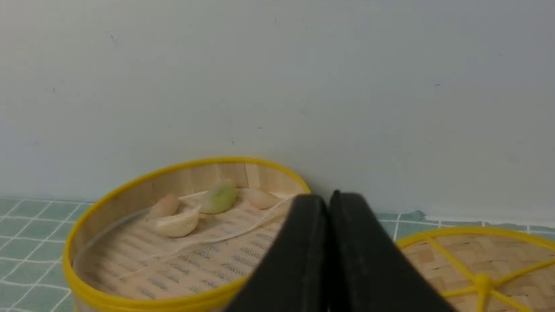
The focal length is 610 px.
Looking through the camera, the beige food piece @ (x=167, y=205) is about 0.723m away.
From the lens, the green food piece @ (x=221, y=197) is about 0.731m away.
